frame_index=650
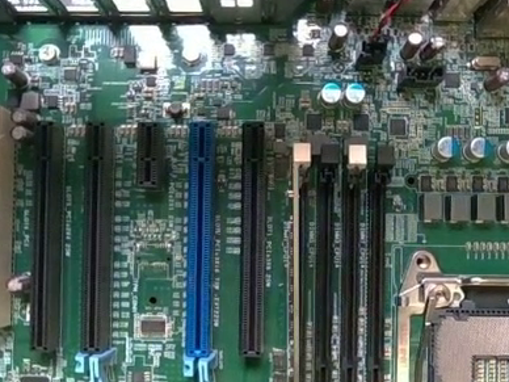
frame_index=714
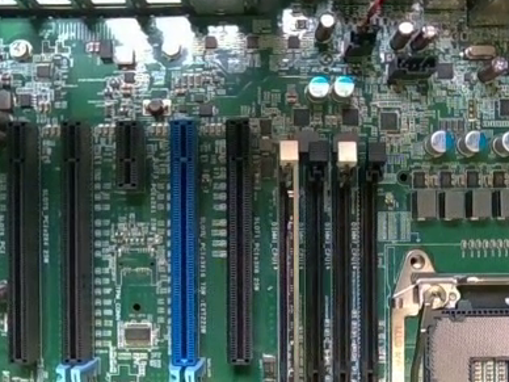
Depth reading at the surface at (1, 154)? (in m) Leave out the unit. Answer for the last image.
0.199
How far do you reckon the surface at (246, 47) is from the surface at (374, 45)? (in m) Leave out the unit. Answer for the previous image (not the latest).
0.052
